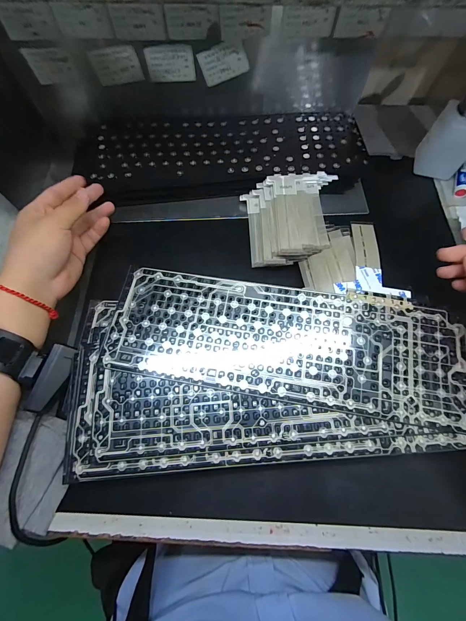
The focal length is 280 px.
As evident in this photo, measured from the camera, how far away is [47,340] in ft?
0.992

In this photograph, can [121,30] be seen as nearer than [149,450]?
No

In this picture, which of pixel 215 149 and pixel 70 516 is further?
pixel 215 149

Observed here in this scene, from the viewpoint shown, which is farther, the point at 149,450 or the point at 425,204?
the point at 425,204

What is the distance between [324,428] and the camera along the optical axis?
262mm

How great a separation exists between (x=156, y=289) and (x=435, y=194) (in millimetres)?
425

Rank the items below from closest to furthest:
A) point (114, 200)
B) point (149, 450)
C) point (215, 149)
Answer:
1. point (149, 450)
2. point (114, 200)
3. point (215, 149)

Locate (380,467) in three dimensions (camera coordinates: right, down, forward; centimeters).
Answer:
(14.5, 15.4, 27.3)

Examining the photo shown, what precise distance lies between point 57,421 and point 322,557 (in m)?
0.346

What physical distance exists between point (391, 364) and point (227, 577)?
0.929 ft

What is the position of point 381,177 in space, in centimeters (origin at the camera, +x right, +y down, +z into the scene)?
(26.4, -23.6, 49.4)

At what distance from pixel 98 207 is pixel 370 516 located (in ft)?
1.466

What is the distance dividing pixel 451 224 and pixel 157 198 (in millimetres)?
414

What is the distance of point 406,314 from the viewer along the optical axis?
0.956 ft

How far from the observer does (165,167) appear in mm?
384

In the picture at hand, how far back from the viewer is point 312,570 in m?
0.313

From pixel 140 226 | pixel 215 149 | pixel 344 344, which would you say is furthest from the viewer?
pixel 140 226

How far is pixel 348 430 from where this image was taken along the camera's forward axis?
0.854 feet

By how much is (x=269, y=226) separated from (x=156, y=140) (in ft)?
0.716

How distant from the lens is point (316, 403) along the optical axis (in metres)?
0.268

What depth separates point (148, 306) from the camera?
307mm

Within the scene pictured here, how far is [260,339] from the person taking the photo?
29.0 cm

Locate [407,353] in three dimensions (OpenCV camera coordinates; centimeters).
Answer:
(17.6, 4.3, 28.0)
